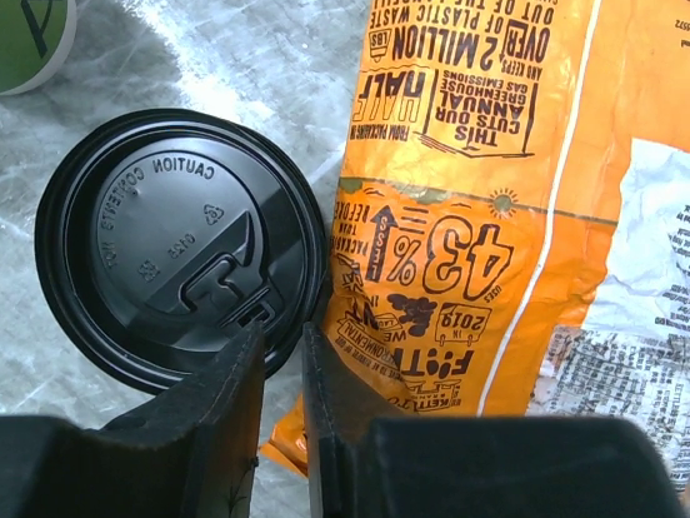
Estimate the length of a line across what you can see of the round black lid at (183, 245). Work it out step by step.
True size ≈ 9.5 cm
Opposite edges: (37, 269), (323, 224)
Apparent size = sqrt((323 - 37)^2 + (269 - 224)^2) = 290 px
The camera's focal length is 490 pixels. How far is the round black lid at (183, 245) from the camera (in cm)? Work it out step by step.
Distance = focal length * true size / apparent size = 490 * 9.5 / 290 = 16.1 cm
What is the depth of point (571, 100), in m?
0.15
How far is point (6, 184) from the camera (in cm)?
19.3
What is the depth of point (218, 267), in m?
0.17
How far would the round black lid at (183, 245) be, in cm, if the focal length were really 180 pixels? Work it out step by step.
Distance = focal length * true size / apparent size = 180 * 9.5 / 290 = 5.9 cm
